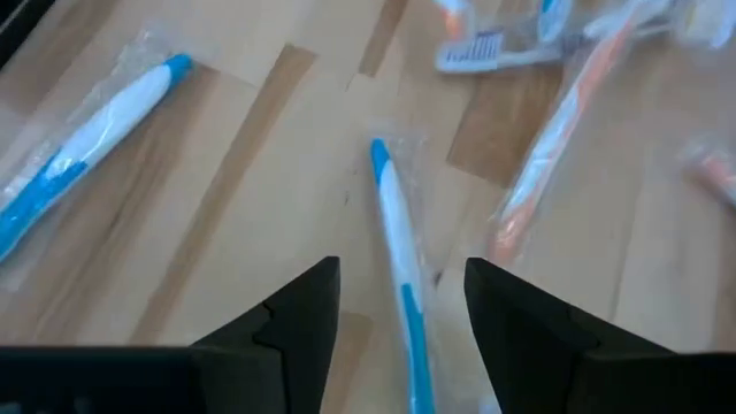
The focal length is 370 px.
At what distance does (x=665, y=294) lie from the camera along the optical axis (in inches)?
6.35

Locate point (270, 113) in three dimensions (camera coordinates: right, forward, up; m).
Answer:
(-0.042, 0.161, 0.041)

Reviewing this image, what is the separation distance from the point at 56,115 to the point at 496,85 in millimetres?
190

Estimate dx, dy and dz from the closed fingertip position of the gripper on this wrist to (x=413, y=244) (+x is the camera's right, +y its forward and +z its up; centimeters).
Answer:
(0.8, 4.1, 0.4)

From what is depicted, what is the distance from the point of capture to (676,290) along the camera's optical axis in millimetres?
162

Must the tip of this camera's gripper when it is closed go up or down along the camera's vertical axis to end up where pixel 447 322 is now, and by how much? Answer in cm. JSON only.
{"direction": "down", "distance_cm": 2.7}

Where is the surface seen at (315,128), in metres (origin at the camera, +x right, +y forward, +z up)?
(-0.023, 0.161, 0.035)

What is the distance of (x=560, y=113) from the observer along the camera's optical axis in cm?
16.2

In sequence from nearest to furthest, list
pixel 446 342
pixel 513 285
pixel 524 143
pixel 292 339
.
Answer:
1. pixel 292 339
2. pixel 513 285
3. pixel 446 342
4. pixel 524 143

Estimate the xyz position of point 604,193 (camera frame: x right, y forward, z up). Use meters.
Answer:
(0.108, 0.170, 0.007)

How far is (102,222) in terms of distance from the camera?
0.465 feet

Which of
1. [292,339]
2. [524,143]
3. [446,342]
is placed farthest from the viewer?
[524,143]

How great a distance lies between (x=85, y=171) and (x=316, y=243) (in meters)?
0.091

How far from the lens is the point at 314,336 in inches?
2.99

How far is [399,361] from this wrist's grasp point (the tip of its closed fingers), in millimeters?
52

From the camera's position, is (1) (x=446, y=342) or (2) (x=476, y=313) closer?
(2) (x=476, y=313)

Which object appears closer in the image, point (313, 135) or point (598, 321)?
point (598, 321)

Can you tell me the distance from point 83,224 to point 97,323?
38 mm

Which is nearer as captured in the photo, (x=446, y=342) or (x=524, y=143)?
(x=446, y=342)

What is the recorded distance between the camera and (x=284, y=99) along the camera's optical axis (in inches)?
6.42

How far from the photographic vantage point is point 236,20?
0.170 metres

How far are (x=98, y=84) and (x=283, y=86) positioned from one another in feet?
0.250

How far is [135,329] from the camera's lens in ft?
0.439

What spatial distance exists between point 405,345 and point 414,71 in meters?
0.120

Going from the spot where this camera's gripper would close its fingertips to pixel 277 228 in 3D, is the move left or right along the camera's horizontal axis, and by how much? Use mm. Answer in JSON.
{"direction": "left", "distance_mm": 47}

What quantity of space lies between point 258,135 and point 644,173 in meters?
0.179

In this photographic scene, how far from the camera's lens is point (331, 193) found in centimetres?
15.5
